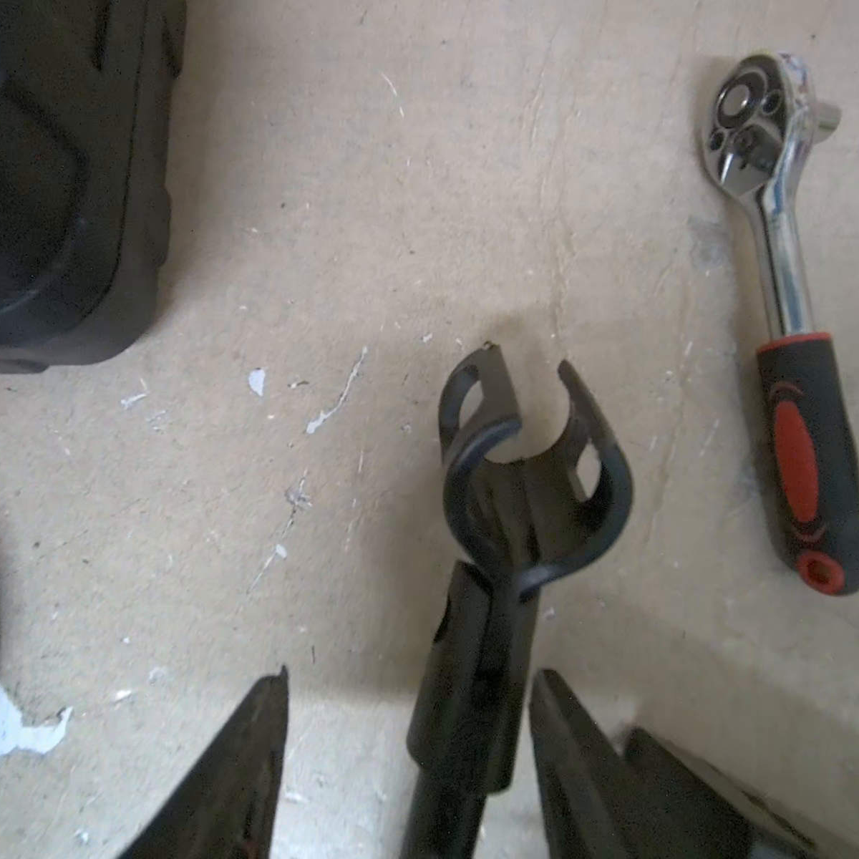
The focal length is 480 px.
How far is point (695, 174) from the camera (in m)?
0.165
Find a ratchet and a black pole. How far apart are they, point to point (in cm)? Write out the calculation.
Ratchet: at (790, 298), depth ≈ 14.1 cm
Black pole: at (464, 714), depth ≈ 10.1 cm
Difference across the image ≈ 13.6 cm
Depth difference = 14.1 − 10.1 = 4.0 cm
Total distance = √(difference across the image² + depth difference²) = √(13.6² + 4.0²) = 14.2 cm
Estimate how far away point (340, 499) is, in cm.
14.1
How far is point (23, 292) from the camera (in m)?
0.097
